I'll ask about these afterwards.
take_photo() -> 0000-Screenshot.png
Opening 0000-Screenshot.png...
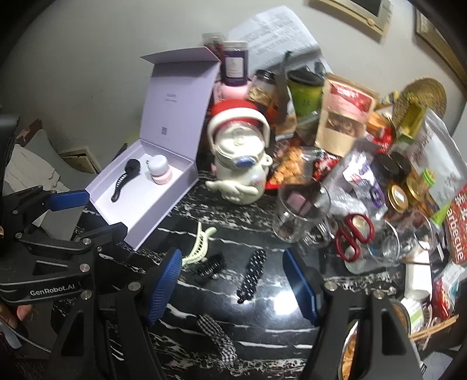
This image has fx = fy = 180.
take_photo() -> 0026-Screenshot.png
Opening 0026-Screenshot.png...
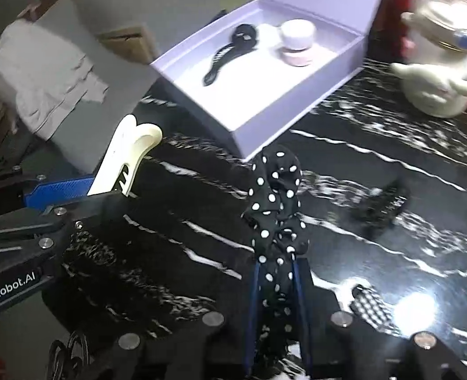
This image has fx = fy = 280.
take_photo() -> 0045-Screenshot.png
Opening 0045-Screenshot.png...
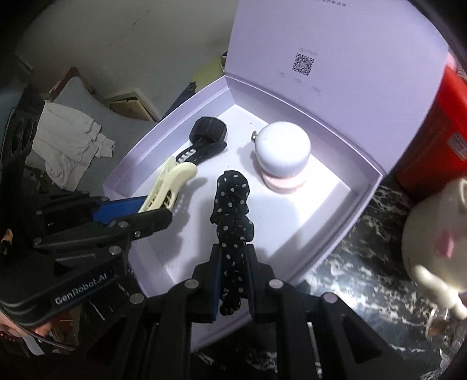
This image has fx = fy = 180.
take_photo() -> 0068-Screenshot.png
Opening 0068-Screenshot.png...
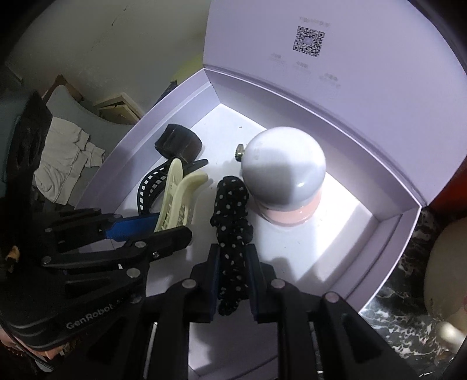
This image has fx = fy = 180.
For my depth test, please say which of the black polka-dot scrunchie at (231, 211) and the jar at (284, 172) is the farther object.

The black polka-dot scrunchie

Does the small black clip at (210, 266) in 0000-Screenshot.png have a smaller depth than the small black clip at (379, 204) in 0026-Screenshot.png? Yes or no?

No

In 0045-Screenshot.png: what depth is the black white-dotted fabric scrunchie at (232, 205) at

4.9 inches

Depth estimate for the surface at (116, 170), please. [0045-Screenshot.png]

7.8 inches

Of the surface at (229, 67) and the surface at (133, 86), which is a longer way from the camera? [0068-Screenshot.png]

The surface at (133, 86)

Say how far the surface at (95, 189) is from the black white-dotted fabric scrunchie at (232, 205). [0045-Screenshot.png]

30.9 inches

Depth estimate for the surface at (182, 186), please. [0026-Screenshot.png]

13.3 inches

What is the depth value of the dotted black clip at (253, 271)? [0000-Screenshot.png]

11.2 inches

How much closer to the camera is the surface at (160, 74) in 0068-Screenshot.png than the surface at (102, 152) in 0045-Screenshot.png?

9.4 inches

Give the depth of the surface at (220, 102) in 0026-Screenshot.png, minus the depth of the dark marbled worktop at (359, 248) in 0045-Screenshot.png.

9.1 inches

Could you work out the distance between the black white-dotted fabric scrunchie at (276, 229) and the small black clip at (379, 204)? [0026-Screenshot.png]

6.6 inches

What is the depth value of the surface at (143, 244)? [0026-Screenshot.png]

12.5 inches

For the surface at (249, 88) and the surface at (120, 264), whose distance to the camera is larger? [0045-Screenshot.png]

The surface at (249, 88)

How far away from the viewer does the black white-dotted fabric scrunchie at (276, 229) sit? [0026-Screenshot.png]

4.6 inches

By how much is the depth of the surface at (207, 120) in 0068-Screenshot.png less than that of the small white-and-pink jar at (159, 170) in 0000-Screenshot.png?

7.7 inches

